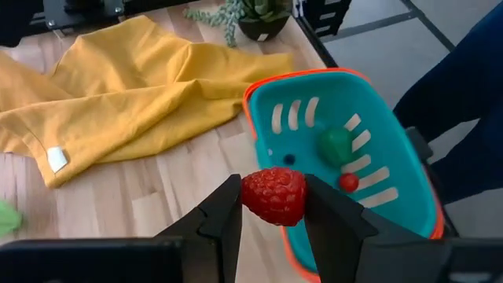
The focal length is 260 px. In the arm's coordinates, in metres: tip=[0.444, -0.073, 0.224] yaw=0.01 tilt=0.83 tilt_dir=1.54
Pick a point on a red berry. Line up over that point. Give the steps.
Red berry: pixel (273, 195)
Spot straight below the gripper: (276, 188)
Error right in the image ≈ -0.002 m
Error up in the image ≈ -0.007 m
Image right, in the arm's axes = (cos(yaw), sin(yaw)) = (cos(0.01), sin(0.01)) = (1.000, 0.010)
Image up, in the arm's axes = (-sin(yaw), cos(yaw)) = (-0.010, 1.000)
Move = error right × image right + error up × image up = -0.002 × (1.000, 0.010) + (-0.007) × (-0.010, 1.000) = (-0.002, -0.007) m
Target = tip + move = (0.444, -0.073) + (-0.002, -0.007) = (0.442, -0.080) m
Length of the move = √((-0.002)² + (-0.007)²) = 0.007 m
Already lined up (within 0.02 m)? 0.007 < 0.02, so yes
